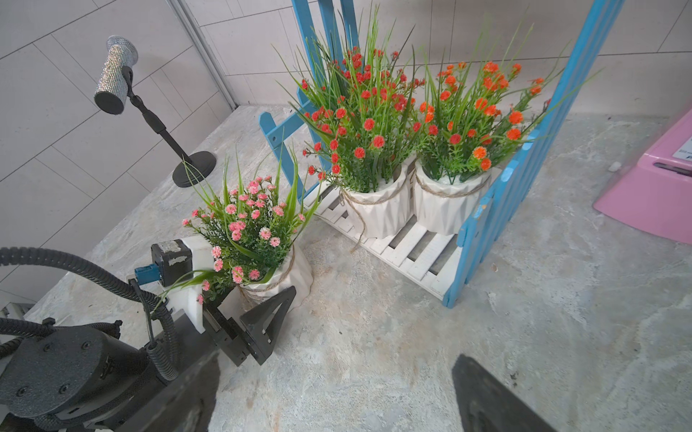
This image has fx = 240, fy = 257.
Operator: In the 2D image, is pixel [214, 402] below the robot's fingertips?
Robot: yes
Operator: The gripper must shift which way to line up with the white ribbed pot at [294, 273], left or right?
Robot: left
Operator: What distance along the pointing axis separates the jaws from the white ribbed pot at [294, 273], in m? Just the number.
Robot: 0.19
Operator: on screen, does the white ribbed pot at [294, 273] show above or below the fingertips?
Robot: above
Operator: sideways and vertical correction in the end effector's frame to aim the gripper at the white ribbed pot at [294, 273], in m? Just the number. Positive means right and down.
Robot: (-0.06, 0.11)
